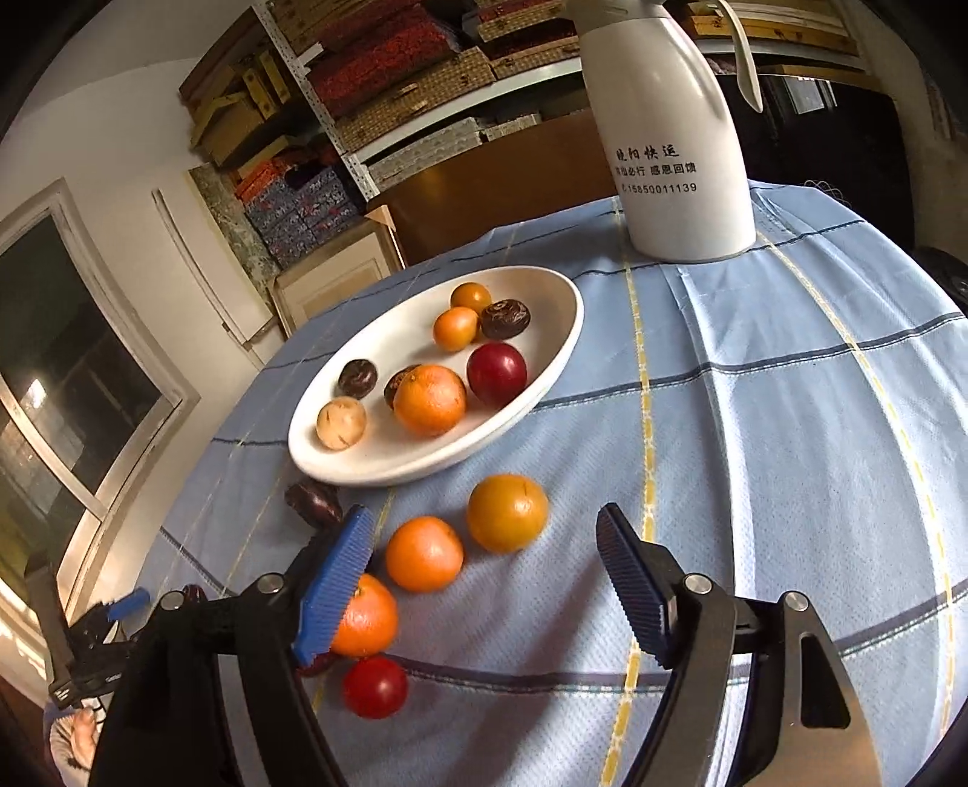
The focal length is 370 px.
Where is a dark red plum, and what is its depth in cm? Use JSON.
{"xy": [497, 373], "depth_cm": 22.1}
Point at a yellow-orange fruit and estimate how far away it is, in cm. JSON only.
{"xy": [506, 512], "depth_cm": 15.6}
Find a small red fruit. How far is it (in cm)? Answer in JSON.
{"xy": [376, 688], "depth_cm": 12.3}
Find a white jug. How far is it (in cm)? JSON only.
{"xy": [672, 140], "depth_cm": 21.3}
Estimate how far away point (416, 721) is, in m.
0.122
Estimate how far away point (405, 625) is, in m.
0.163
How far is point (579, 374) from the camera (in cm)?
24.4
